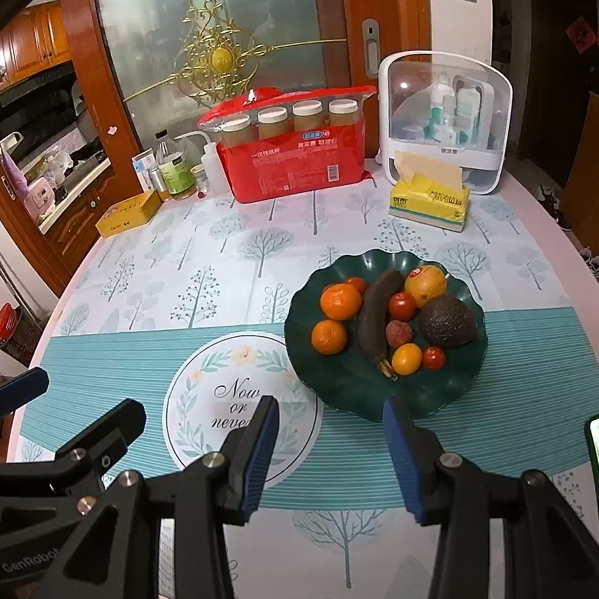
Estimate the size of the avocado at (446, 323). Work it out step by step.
True size ≈ 5.9 cm
Edge pixels: (433, 297), (458, 346)
Size in pixels = sqrt((458 - 433)^2 + (346 - 297)^2) = 55 px
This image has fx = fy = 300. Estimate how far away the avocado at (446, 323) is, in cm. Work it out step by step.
Distance from the camera = focal length * true size / size in pixels = 300 * 5.9 / 55 = 32.2 cm
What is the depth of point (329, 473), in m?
0.268
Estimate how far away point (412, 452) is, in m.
0.082
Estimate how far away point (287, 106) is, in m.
0.426
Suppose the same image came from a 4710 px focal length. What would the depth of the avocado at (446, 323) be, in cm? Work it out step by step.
Distance from the camera = focal length * true size / size in pixels = 4710 * 5.9 / 55 = 505.3 cm
